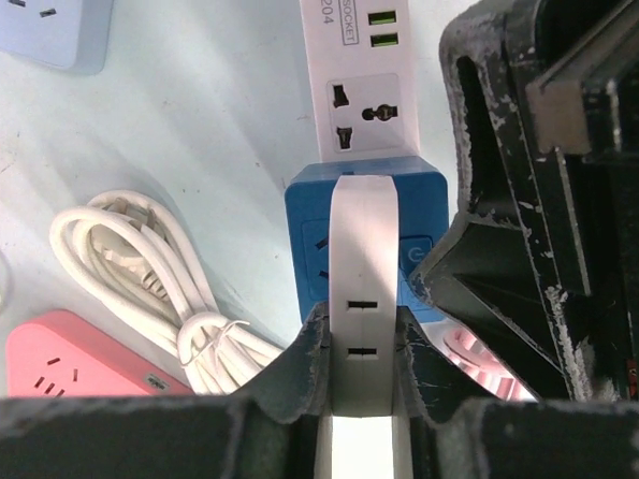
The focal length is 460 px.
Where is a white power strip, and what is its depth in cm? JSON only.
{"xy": [356, 29], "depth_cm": 20.9}
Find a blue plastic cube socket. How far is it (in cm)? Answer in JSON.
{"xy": [419, 182], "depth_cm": 16.5}
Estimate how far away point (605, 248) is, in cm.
7.8
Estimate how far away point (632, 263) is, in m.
0.067
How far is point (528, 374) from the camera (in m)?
0.132
